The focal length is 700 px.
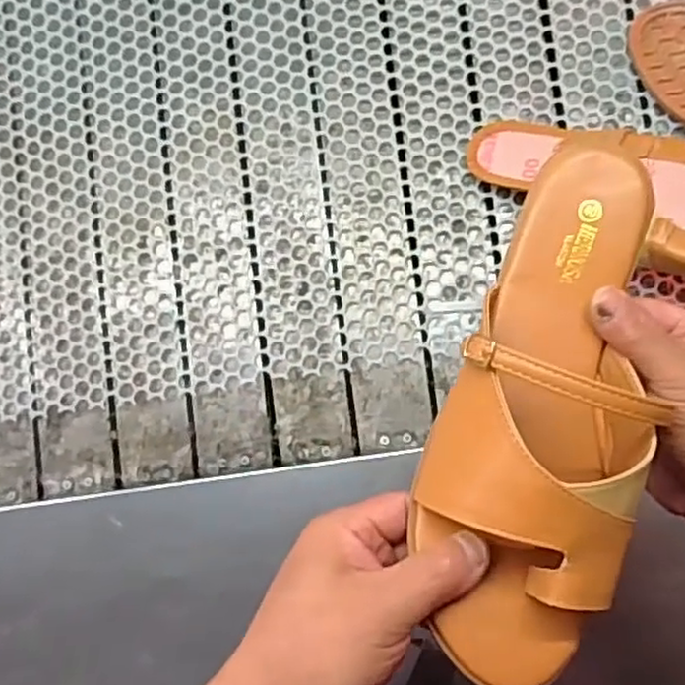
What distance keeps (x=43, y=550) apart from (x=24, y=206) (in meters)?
0.290

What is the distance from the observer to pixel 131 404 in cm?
59.7

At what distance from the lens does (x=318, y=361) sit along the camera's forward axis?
1.881 feet

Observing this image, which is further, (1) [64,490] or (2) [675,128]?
(1) [64,490]

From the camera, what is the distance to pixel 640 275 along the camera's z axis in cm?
53.1

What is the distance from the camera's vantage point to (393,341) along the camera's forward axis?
1.854 feet

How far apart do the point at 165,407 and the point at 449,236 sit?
272 mm

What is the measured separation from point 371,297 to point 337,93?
0.568ft

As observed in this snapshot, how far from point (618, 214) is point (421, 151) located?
27.8 cm

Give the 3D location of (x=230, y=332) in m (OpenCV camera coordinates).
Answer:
(-0.089, -0.007, 0.591)

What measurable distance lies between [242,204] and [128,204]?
99 mm

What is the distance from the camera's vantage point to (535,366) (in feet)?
0.909

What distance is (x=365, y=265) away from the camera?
1.887ft

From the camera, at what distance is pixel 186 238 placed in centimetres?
60.4

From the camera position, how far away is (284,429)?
57.4 cm

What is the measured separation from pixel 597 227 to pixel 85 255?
446mm

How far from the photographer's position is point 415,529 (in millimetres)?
313

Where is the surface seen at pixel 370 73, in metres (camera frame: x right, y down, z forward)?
(0.026, -0.222, 0.588)

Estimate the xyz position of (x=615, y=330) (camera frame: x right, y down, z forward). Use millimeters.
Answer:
(125, -5, 307)
